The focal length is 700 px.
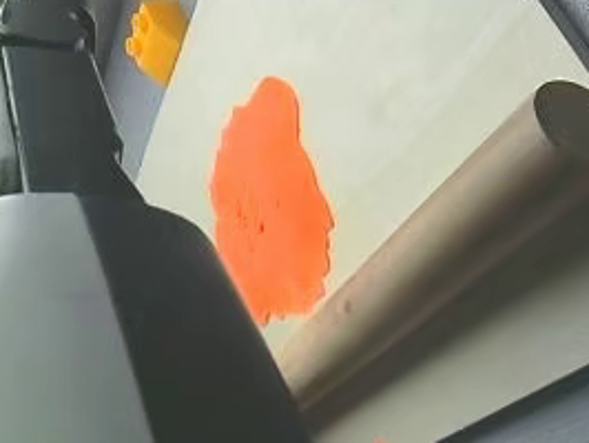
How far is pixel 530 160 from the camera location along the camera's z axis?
0.551ft

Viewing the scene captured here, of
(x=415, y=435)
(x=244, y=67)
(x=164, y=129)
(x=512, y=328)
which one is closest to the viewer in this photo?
(x=512, y=328)

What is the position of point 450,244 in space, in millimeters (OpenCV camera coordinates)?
(41, 7, 191)

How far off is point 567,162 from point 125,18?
33.5 centimetres

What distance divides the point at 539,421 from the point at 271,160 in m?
0.152

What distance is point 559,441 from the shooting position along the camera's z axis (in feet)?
0.681

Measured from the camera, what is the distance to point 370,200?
256mm

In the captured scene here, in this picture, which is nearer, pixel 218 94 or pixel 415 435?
pixel 415 435

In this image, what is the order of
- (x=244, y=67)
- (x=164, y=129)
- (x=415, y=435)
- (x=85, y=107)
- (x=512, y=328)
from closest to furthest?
1. (x=85, y=107)
2. (x=512, y=328)
3. (x=415, y=435)
4. (x=244, y=67)
5. (x=164, y=129)

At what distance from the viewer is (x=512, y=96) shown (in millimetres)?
204

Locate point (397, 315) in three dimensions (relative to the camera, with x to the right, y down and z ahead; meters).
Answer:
(0.031, 0.029, 0.215)

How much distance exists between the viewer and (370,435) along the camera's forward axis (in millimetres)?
270

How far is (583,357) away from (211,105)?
0.700 feet

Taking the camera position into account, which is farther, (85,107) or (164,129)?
(164,129)

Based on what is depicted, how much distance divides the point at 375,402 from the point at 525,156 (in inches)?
5.14

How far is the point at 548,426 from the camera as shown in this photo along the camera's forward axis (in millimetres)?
210

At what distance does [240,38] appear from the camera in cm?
31.5

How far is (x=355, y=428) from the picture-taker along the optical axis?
0.914ft

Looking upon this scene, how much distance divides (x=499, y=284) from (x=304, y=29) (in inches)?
4.91

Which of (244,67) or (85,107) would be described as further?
(244,67)

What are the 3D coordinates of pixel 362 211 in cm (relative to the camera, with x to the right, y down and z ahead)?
(2.4, -0.3, 26.0)

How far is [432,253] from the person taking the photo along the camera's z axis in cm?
19.6

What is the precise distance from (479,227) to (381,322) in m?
0.050
